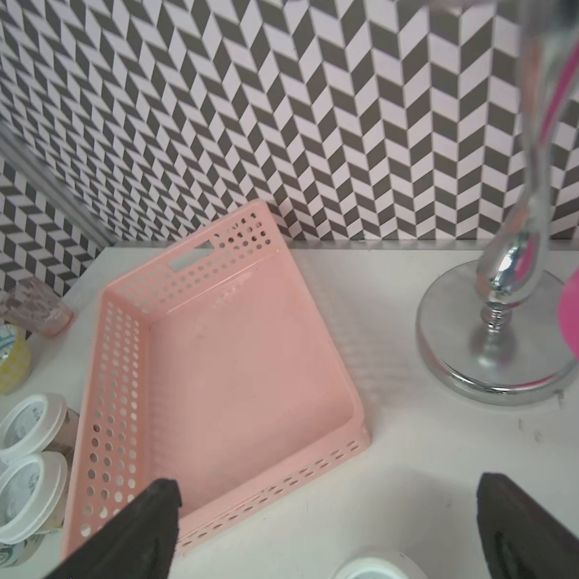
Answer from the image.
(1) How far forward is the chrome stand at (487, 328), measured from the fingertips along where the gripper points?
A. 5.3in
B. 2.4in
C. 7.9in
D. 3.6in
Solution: C
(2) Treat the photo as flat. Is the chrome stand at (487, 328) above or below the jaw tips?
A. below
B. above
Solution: B
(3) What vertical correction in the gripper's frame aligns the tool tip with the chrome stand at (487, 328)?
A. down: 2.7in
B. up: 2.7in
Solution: A
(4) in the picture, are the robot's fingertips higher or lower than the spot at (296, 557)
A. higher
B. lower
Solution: A
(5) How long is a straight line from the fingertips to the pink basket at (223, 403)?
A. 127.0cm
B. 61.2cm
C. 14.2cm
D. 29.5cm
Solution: D
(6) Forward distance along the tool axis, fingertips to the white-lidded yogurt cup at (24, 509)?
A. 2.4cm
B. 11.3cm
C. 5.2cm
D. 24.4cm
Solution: B
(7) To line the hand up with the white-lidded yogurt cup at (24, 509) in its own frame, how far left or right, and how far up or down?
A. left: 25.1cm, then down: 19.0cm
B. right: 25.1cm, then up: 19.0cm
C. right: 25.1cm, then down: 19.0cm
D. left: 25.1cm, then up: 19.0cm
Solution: A
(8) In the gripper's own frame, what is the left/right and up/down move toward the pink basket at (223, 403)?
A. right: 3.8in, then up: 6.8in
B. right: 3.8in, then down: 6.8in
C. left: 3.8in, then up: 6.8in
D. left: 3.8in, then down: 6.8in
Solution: D
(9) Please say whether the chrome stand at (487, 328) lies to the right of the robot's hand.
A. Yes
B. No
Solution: A
